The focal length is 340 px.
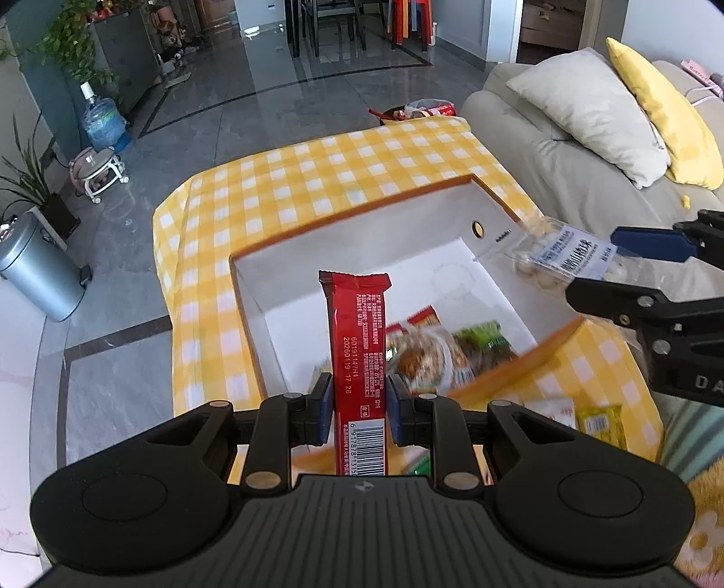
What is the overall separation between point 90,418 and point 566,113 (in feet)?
4.97

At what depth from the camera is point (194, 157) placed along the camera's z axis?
1.43 m

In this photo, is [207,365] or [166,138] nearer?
[207,365]

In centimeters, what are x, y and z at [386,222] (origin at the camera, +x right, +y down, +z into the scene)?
(2.5, -9.2, 37.7)

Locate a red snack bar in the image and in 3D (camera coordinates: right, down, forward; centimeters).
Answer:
[357,344], at (-0.3, 1.8, 14.8)

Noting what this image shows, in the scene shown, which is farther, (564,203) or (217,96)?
(217,96)

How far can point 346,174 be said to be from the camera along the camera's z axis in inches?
21.97

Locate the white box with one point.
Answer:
[384, 235]

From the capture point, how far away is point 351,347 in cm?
14.7

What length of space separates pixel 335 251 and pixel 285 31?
13.332 feet

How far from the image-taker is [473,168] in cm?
55.5

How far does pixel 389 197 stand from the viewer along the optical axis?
1.146ft

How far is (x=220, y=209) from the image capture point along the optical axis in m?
0.54

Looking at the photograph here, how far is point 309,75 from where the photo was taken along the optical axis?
6.357 ft

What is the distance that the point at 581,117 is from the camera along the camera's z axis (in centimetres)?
54.9

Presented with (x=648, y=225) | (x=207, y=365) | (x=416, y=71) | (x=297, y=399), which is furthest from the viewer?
(x=416, y=71)

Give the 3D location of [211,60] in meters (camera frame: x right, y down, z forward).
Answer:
(-1.626, -2.571, 2.621)

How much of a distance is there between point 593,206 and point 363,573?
2.381 feet

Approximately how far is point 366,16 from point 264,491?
183.44 inches
